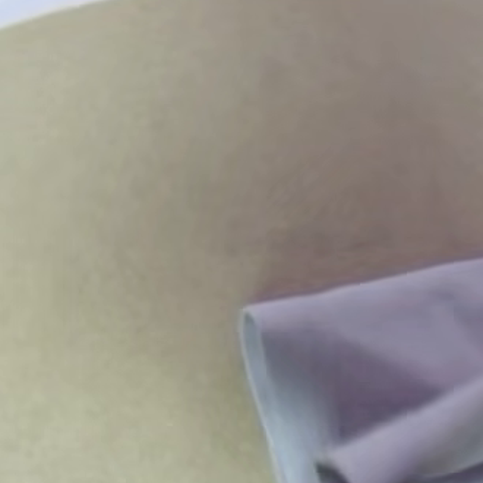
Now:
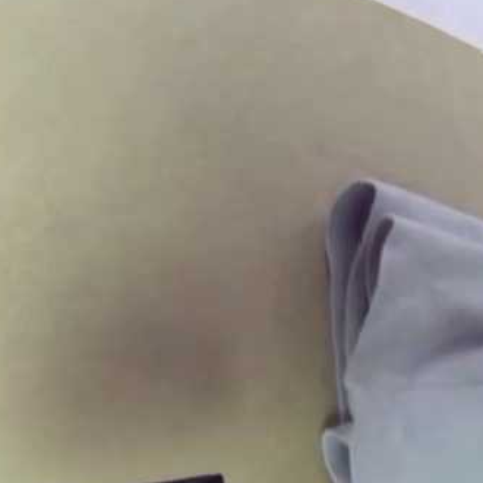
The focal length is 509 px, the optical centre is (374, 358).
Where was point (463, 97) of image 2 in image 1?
[426, 67]
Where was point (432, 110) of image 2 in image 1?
[383, 108]
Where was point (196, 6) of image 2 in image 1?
[42, 118]
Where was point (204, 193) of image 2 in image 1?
[104, 382]
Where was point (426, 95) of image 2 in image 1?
[370, 90]
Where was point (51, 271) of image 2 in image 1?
out of view
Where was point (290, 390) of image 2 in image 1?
out of view
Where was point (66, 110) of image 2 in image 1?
out of view
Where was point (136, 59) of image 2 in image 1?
out of view
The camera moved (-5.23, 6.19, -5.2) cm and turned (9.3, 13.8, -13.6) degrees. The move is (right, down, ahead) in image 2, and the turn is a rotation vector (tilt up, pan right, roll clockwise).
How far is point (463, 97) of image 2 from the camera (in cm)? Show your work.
Match in image 1: (426, 67)
Lens distortion: too large to triangulate
Estimated depth ≈ 26.2 cm
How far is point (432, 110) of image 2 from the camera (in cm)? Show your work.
Match in image 1: (383, 108)
Lens distortion: too large to triangulate
Estimated depth ≈ 24.3 cm
